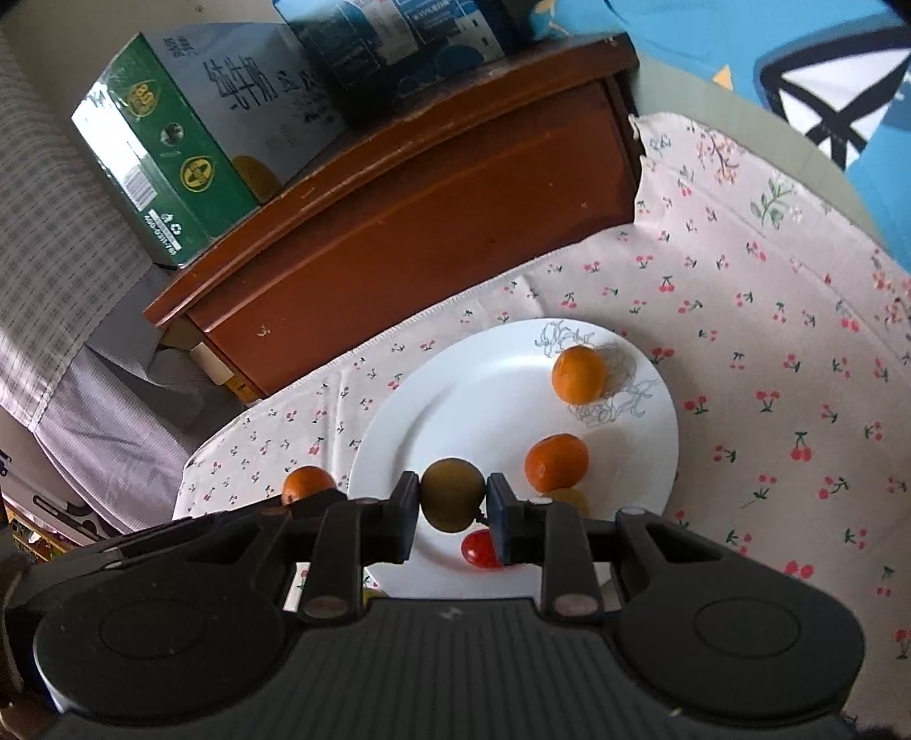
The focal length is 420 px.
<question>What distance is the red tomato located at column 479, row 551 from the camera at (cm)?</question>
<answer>roughly 19.6 cm</answer>
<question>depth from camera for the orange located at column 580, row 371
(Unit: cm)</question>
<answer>roughly 22.5 cm</answer>
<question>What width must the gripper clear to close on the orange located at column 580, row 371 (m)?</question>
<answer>roughly 0.031 m</answer>
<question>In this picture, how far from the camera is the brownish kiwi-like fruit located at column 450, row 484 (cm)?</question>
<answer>roughly 13.6 cm</answer>
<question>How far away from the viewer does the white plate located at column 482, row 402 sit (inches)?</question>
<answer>roughly 11.1 in</answer>
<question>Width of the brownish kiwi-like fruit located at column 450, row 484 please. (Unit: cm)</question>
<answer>roughly 2.1 cm</answer>
